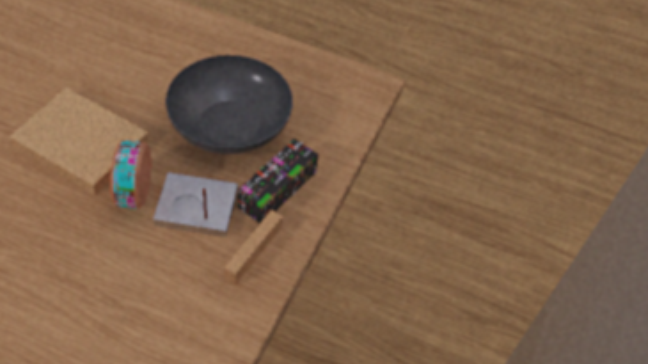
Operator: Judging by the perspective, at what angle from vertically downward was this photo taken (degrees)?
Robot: 38
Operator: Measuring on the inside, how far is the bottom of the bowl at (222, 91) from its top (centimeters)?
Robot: 4.7
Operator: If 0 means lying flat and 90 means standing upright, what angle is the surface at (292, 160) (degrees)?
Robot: 1
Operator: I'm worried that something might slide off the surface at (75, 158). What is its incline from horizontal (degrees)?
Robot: 0
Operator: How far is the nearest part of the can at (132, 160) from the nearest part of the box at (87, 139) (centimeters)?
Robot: 1.0
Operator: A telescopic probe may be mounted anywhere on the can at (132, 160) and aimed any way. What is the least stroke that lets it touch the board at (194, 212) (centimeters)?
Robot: 1.8
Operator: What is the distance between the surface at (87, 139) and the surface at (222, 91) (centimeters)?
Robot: 20.7
